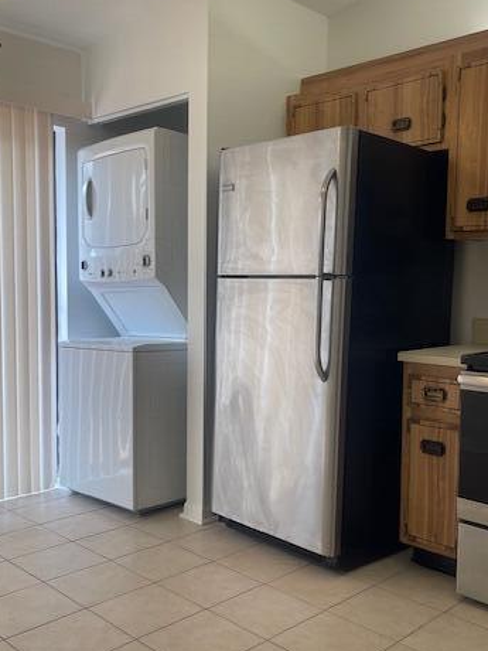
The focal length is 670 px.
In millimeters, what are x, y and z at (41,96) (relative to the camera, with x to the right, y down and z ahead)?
(-1085, -1226, 3649)

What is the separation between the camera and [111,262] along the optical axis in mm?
3583

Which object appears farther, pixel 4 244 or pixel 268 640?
pixel 4 244

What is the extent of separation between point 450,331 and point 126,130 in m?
2.31

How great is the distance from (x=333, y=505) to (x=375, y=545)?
0.34 meters

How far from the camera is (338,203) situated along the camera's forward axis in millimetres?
2551

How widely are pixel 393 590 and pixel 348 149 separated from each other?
169cm

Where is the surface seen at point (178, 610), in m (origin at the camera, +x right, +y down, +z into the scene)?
(-0.23, 1.00, 2.34)

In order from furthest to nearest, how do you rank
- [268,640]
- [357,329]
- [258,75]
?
1. [258,75]
2. [357,329]
3. [268,640]

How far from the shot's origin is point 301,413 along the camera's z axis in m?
2.69

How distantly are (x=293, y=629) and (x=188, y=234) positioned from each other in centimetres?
187

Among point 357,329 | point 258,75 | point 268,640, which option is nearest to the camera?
point 268,640

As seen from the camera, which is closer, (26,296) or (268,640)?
(268,640)

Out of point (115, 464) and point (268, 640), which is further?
point (115, 464)

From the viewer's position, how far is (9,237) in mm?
3588

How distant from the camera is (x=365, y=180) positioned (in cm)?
260

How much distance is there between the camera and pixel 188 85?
325 cm

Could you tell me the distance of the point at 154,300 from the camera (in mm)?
3568

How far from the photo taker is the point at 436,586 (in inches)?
101

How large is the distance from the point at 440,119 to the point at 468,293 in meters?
0.79

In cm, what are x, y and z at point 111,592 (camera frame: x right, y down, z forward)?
(-50, 99, 249)

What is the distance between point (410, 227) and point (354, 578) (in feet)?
4.76

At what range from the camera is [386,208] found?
2.69 metres
